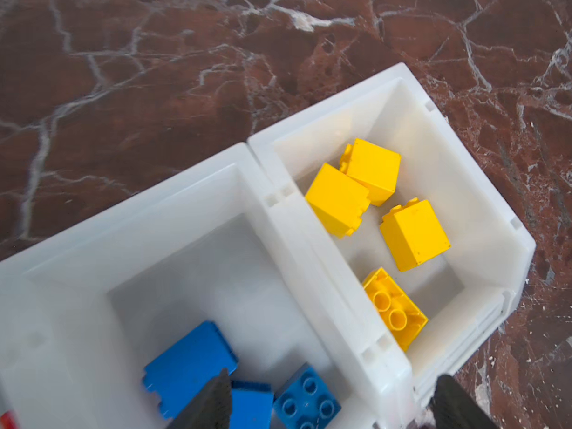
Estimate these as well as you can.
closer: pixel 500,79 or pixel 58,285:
Pixel 58,285
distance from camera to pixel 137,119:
0.263 metres
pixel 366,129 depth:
0.242 metres
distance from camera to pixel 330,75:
0.292 metres
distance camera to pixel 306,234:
0.164 metres
